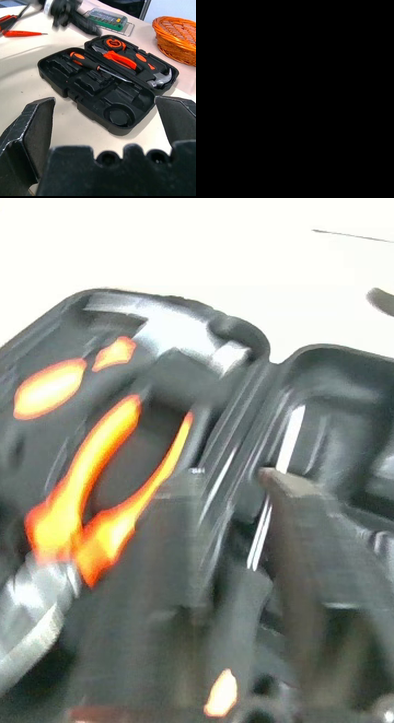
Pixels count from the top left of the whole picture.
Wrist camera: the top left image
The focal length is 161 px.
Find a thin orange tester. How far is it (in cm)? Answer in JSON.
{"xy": [23, 33], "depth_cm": 45.1}
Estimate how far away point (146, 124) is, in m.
0.308
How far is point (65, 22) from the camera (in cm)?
29.5
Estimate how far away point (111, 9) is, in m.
0.726
